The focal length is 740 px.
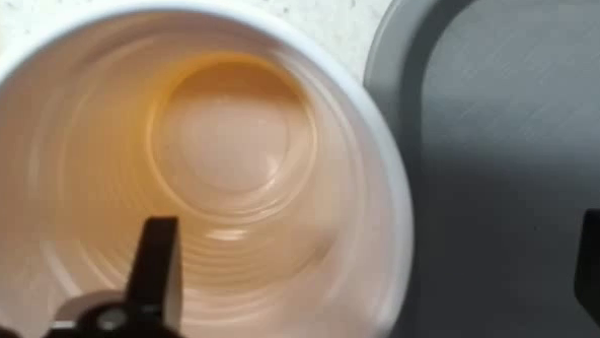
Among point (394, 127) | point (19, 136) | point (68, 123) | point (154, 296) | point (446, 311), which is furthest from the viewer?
point (446, 311)

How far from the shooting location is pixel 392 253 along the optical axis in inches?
5.71

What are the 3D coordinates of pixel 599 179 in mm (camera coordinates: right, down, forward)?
(99, 3, 255)

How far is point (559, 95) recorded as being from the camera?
0.25 metres

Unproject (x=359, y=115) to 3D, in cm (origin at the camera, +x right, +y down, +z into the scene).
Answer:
(1.1, -1.0, 13.9)

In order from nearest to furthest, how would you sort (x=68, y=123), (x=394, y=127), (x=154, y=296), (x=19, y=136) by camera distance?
(x=154, y=296) < (x=19, y=136) < (x=68, y=123) < (x=394, y=127)

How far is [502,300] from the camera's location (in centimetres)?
26.4

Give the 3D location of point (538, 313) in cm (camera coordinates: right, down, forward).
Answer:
(8.2, 5.0, 26.5)

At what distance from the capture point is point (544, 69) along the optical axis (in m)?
0.25

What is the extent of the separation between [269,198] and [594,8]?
122 millimetres

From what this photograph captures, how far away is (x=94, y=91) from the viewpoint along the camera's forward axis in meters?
0.18

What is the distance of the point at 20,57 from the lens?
13.3cm

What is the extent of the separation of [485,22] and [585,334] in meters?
0.11

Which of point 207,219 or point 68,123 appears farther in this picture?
point 207,219

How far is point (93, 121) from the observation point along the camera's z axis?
19.1cm

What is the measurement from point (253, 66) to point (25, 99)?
111 millimetres

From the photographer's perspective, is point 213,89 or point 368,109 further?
point 213,89

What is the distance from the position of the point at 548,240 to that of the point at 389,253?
131 mm

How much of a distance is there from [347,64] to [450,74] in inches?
1.34

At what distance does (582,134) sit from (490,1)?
2.12 inches

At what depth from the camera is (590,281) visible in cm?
16.5

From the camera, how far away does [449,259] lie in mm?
262

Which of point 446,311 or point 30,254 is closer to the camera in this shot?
point 30,254
